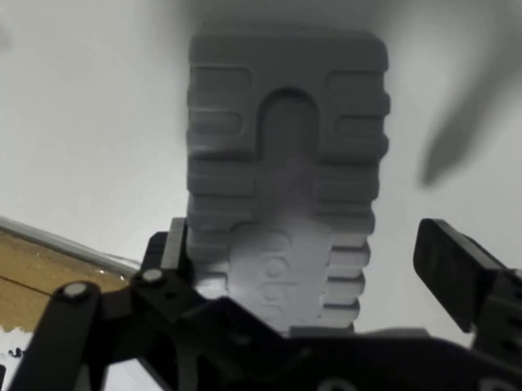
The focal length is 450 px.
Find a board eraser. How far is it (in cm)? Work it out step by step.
Pixel: (289, 101)
Opposite edges: (187, 176), (378, 182)
Size in the image = √((378 − 187)² + (182 − 176)²) = 191 px
True size ≈ 5.3 cm
Distance from the camera = focal length × true size ÷ size in the image = 450 × 5.3 ÷ 191 = 12.5 cm
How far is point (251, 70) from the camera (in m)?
0.119
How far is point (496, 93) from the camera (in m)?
0.158
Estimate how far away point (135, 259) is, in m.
0.200
